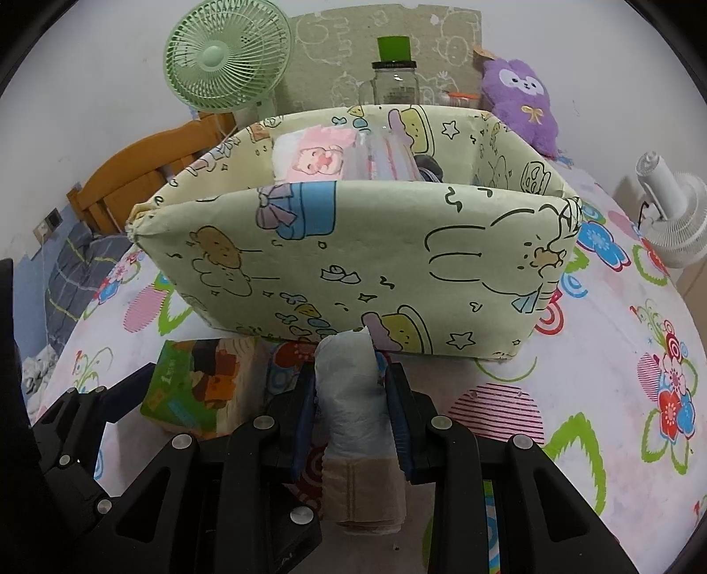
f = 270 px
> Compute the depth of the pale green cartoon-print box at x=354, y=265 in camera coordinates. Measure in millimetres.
95 mm
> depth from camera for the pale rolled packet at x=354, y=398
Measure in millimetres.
107 mm
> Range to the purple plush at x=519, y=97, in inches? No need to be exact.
11 in
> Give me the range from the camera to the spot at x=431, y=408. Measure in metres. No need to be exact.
0.09 m
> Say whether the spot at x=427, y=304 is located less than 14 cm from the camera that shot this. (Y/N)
Y
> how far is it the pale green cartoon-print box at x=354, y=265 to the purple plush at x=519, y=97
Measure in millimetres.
477 mm
